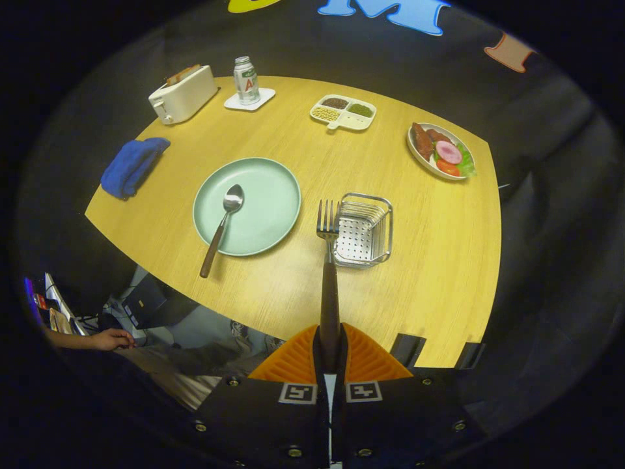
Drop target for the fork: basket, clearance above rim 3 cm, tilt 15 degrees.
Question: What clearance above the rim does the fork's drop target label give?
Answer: The label gives a clearance of 3 cm above the rim.

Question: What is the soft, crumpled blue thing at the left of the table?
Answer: It is a blue cloth.

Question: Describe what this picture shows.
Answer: A gripper holds a fork over a wooden table set with a plate and spoon, a wire basket, a toaster, a blue cloth, a can-like bottle, a divided dish and a plate of food.

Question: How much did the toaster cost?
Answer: The photo can't tell.

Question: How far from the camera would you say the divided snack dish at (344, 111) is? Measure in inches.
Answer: 18.3 inches

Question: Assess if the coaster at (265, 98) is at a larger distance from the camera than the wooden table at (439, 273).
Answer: Yes

